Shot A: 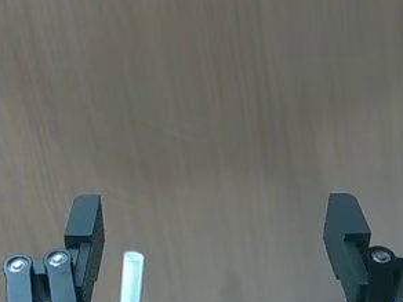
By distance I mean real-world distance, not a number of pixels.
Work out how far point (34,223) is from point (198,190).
11.7 cm

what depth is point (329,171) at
44.4 cm

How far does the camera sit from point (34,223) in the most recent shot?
36.3 cm

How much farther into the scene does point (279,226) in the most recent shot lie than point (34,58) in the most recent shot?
9.9 cm

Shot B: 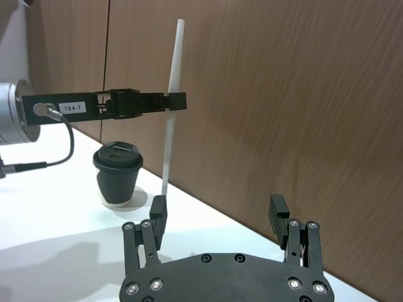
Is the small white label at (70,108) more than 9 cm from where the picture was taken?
Yep

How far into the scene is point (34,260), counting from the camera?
34.4 cm

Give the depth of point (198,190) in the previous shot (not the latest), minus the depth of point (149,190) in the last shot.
-14.5 cm

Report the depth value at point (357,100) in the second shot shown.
35.5 cm

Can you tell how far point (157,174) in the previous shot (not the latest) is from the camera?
38.9 cm

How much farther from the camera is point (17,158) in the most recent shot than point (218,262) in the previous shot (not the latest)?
12.1 cm

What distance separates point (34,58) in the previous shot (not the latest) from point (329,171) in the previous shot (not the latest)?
24.6 cm

